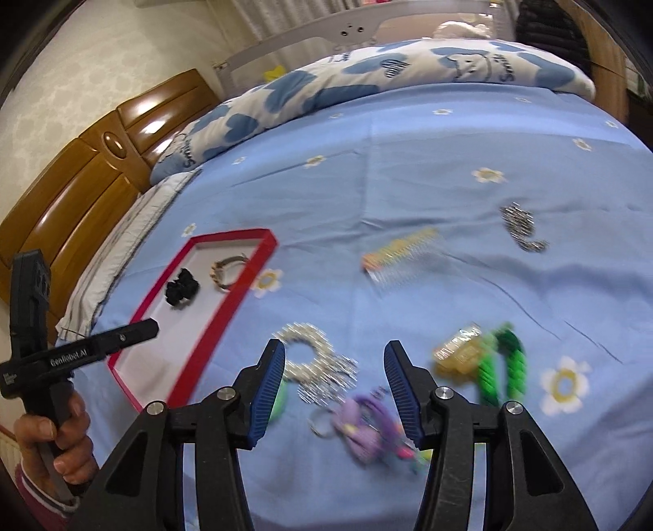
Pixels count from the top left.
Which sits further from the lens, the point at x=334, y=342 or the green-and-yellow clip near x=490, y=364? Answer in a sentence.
Between the green-and-yellow clip near x=490, y=364 and the point at x=334, y=342, the one lying at greater depth is the point at x=334, y=342.

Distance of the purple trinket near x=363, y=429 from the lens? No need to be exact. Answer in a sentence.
The camera is separated from the purple trinket near x=363, y=429 by 5 inches.

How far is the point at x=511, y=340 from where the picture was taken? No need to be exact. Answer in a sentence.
Along the camera's viewing axis, the point at x=511, y=340 is 6 inches out.

